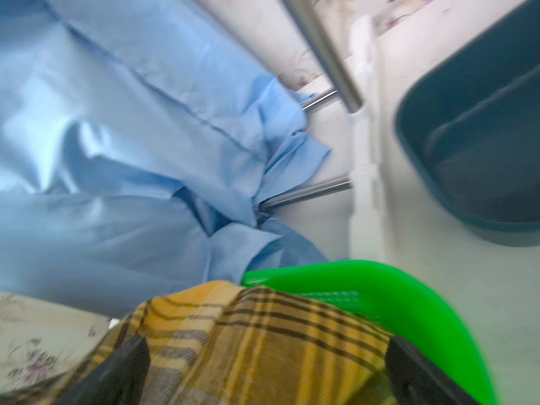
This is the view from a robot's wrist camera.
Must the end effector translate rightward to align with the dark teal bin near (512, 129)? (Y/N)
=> Y
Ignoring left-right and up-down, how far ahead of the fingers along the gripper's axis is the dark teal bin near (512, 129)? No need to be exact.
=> About 17 centimeters along the axis.
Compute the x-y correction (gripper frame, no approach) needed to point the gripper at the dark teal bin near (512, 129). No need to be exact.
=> Move the gripper 22 centimeters to the right and 5 centimeters up.
